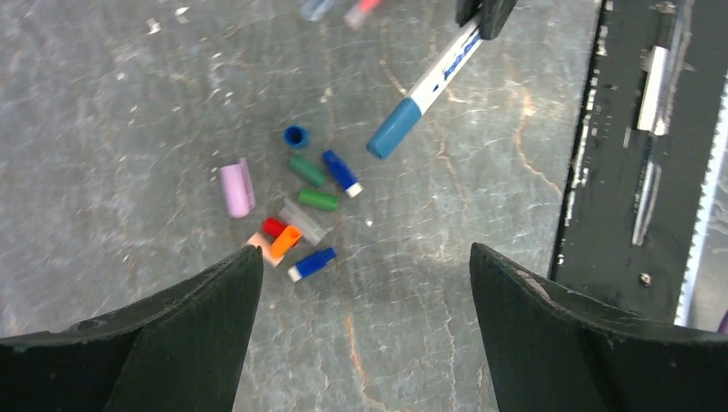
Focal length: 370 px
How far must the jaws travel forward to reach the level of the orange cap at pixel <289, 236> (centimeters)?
8.4
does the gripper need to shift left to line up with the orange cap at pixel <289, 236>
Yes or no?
Yes.
